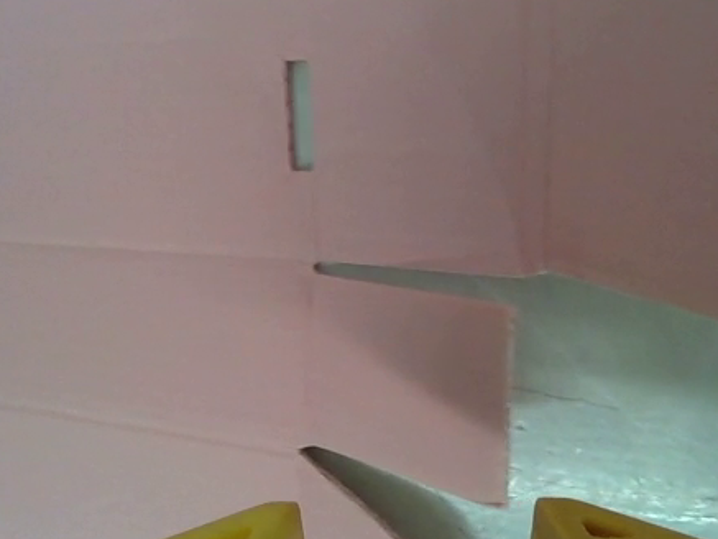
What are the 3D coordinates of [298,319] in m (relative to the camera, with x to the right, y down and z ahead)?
(-0.012, 0.010, 0.134)

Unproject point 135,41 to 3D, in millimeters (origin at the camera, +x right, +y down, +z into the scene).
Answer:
(-45, -46, 135)

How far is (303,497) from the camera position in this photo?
0.471 ft

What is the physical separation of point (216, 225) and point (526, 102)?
2.65 inches

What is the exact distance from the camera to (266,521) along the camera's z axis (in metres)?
0.082

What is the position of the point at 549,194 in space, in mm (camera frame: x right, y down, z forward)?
(33, -13, 110)

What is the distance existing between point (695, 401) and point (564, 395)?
22 millimetres

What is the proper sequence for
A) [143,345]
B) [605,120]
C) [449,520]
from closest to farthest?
[605,120] → [449,520] → [143,345]

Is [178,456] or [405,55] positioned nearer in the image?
[405,55]

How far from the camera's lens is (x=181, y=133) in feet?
0.443

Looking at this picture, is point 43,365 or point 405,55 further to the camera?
point 43,365

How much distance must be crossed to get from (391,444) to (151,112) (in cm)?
8.4

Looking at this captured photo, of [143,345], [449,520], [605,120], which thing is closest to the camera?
[605,120]

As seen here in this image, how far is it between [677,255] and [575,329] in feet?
0.070

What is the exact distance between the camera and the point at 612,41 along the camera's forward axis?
0.101 meters

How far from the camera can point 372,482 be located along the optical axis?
137 mm

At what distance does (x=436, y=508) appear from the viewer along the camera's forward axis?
13.2cm

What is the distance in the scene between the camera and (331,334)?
132 mm

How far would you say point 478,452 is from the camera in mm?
119

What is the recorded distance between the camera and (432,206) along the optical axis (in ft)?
0.388

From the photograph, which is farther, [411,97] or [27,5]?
[27,5]

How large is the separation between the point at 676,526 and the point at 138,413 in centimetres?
12.0

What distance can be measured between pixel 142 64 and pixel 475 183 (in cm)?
7.3
